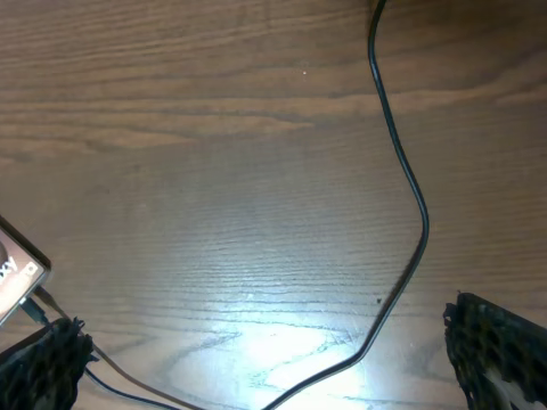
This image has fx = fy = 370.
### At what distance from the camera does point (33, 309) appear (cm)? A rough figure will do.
approximately 36 centimetres

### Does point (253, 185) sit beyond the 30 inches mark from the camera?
no

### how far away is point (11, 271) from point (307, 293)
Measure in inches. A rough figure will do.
approximately 11 inches

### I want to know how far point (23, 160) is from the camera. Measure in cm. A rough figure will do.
approximately 34 centimetres

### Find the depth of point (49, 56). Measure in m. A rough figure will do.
approximately 0.33 metres

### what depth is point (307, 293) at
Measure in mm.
approximately 324 millimetres

